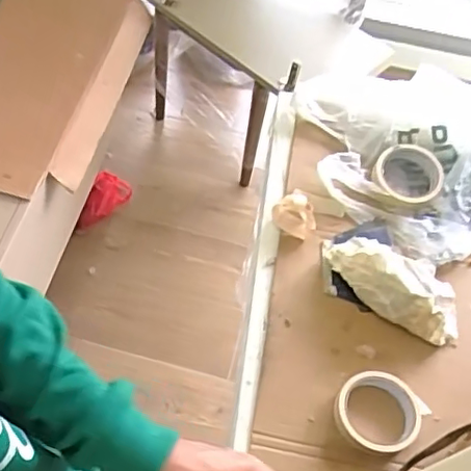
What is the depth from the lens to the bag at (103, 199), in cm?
178.3
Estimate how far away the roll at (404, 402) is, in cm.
72.5
